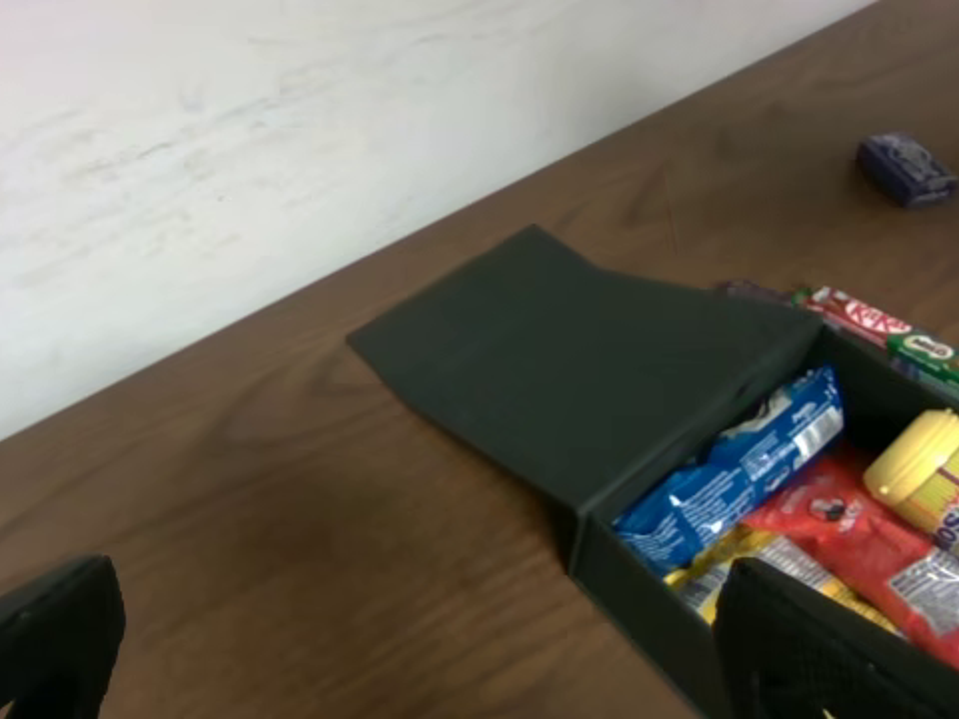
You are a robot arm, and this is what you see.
- is the lid located at [938, 430] on the gripper's right side
- yes
- What distance separates the blue packet located at [712, 492] from the camera (centimeters)? Round it. Answer in a sentence.
- Judging by eye, the blue packet located at [712, 492] is 35 cm from the camera.
- How far does the hand need to go straight ahead to be even with the lid located at [938, 430] (centimeters)? Round it. Answer in a sentence.
- The fingertips would draw level with the lid located at [938, 430] after a forward move of 21 cm.
- Determine the left-right offset of the blue packet located at [712, 492] from the fingertips. I need it in centimeters. Round it. Answer in a sentence.
- The arm's lateral step to align the jaws with the blue packet located at [712, 492] is 16 cm right.
